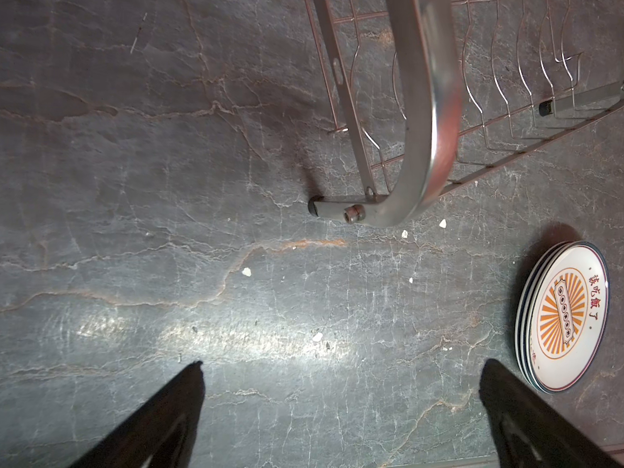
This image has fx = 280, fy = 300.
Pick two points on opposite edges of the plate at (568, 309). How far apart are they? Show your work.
Real size: about 17.9 cm
Opposite edges: (553, 391), (581, 242)
Size in pixels = sqrt((581 - 553)^2 + (391 - 242)^2) = 152 px
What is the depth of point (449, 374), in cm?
30.4
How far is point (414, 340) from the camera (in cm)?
27.9
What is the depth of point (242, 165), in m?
0.198
